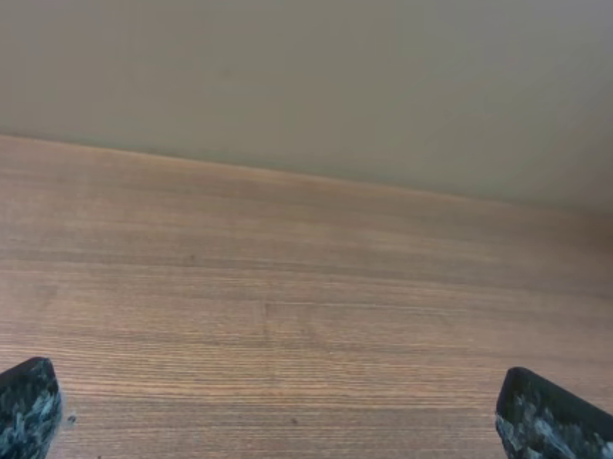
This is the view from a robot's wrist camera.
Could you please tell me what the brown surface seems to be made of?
It seems to be made of wood or a wood-look material.

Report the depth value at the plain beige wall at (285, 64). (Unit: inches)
approx. 22.6 in

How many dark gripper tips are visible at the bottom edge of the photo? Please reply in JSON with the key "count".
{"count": 2}

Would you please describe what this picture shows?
The picture shows an empty brown surface with a wood grain next to a plain greyish-beige area, with the dark, mottled tips of a gripper at the two lower corners.

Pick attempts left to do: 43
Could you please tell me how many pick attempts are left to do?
There are 43 pick attempts left to do.

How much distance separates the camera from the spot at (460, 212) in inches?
approx. 25.6 in

